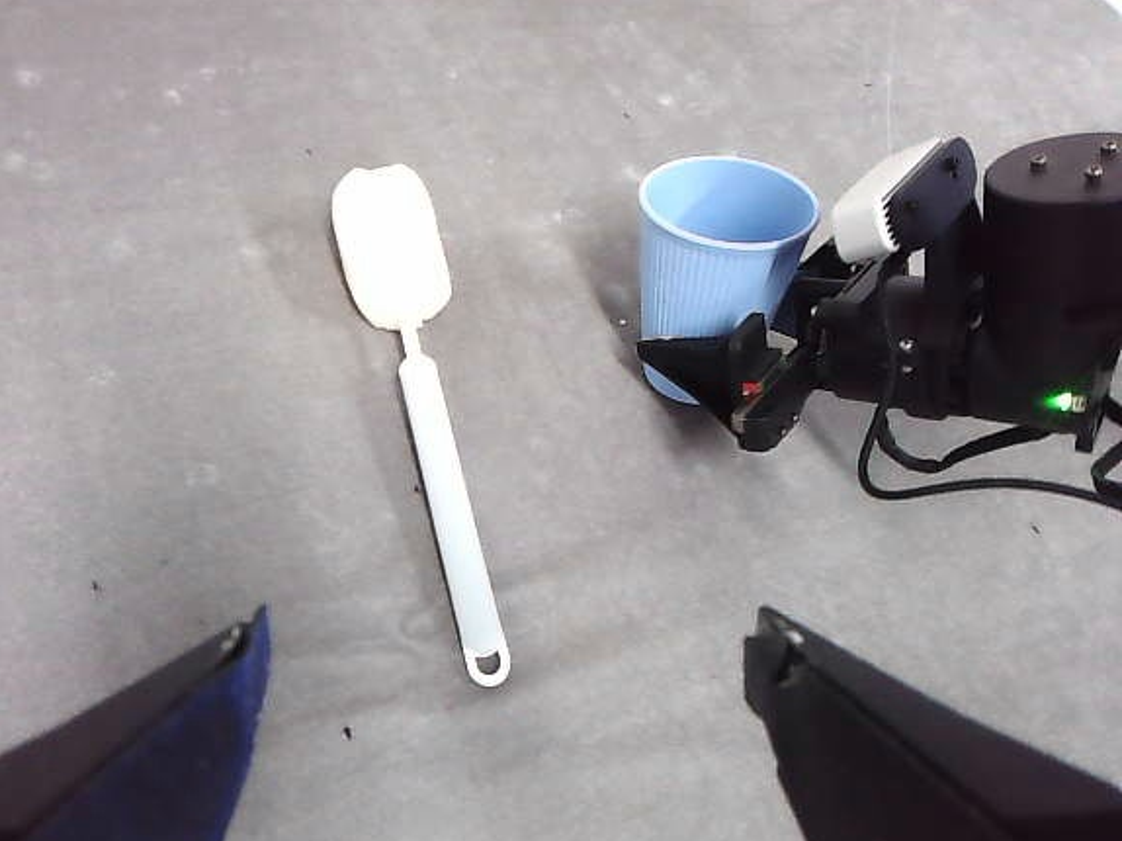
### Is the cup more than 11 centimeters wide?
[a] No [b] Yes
a

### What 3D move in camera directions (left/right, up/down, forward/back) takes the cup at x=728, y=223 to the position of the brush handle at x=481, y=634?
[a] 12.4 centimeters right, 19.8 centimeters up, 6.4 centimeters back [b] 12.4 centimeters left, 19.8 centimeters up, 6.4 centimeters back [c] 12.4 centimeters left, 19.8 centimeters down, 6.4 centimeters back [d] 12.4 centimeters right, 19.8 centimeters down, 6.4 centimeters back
c

